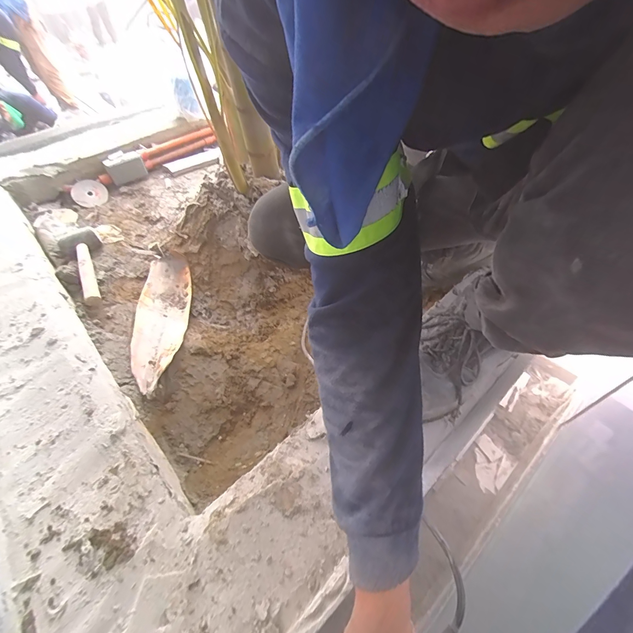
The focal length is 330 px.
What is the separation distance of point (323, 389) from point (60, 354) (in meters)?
0.54

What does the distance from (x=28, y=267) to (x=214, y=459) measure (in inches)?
24.96

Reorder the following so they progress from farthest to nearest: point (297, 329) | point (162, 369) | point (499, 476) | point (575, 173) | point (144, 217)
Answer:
point (499, 476), point (144, 217), point (297, 329), point (162, 369), point (575, 173)

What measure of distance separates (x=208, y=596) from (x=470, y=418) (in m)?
0.39

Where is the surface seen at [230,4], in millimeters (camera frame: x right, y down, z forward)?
(-50, -179, 187)

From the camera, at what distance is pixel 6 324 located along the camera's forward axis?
0.63m

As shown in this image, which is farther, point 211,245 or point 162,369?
point 211,245

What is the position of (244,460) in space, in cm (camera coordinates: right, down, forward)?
(-12.9, 25.7, 58.2)

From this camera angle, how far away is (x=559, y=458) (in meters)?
1.08

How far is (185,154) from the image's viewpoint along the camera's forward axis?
1.32 metres

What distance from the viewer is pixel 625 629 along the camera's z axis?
0.16 meters

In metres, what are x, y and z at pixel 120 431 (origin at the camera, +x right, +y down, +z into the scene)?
(-0.290, 0.170, 0.481)

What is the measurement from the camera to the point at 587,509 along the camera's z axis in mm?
885

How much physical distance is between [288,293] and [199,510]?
482 mm

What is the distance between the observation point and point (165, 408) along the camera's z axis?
61.6cm

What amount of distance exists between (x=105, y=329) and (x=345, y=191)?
2.443 ft

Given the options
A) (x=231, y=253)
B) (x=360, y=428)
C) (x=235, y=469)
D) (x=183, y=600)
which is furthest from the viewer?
(x=231, y=253)

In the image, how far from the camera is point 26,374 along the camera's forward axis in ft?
1.81

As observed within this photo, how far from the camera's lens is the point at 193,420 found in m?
0.62

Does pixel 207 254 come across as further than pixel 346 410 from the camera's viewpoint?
Yes

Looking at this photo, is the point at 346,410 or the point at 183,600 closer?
the point at 346,410

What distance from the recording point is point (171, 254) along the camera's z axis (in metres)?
0.89

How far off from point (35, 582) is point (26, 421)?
22.6 centimetres
